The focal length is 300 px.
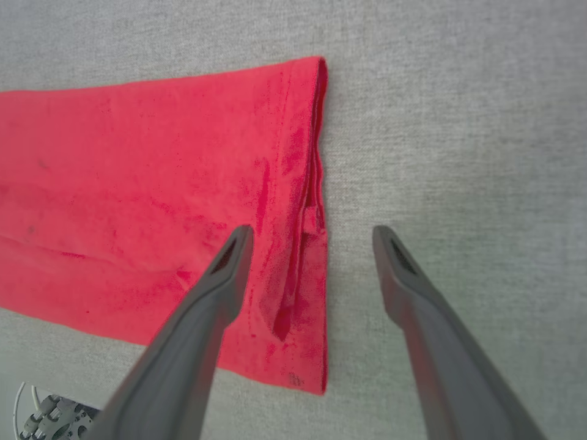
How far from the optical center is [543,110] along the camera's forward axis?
0.349 ft

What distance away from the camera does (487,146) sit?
11.2 centimetres

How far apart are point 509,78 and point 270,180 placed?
0.10 meters

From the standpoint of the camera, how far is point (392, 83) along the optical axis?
123 millimetres

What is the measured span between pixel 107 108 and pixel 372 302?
0.17 metres

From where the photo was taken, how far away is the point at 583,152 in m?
0.10

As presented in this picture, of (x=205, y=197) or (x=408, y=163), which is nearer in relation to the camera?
(x=408, y=163)

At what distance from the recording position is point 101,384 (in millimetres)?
195

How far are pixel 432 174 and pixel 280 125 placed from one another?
67 millimetres

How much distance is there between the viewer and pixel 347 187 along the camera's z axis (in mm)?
130

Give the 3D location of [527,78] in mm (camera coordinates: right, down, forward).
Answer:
(90, -55, 108)

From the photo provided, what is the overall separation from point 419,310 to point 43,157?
0.23 m

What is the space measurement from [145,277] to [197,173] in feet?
0.21

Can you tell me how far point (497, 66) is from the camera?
111mm

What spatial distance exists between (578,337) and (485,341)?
3.3 cm

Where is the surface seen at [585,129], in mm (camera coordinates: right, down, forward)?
(109, -34, 102)

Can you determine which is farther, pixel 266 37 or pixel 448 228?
pixel 266 37

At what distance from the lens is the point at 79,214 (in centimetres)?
17.3

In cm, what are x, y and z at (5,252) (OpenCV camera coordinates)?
(-19.6, 2.2, 20.6)

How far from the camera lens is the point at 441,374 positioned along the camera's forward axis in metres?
0.06
